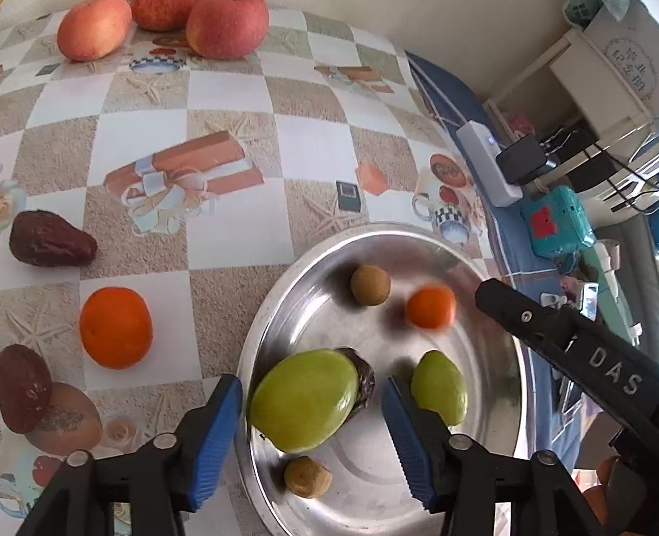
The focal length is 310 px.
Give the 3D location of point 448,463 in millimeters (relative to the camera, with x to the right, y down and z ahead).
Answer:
(32, 49, 65)

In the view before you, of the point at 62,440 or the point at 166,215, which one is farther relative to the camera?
the point at 166,215

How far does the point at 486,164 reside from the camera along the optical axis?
0.345 metres

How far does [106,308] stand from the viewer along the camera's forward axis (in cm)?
11.0

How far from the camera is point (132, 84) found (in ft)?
0.594

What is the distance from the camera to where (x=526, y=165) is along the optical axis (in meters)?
0.303

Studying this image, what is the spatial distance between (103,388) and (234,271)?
102mm

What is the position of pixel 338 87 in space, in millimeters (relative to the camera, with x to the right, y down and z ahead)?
(12, -184, 281)

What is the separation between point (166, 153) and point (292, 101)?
0.382 ft

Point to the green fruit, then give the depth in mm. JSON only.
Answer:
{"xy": [304, 406], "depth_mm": 114}

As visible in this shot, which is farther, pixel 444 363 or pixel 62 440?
pixel 444 363

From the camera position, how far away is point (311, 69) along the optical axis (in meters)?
0.285

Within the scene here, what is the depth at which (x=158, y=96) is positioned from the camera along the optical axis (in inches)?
7.37

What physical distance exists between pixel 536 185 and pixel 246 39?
0.513 meters

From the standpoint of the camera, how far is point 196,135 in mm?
190

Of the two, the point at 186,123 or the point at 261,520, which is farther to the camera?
the point at 186,123

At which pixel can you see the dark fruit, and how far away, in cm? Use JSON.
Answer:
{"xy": [49, 248], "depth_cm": 11.1}

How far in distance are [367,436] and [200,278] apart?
14.1 cm

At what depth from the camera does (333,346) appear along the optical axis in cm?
18.8
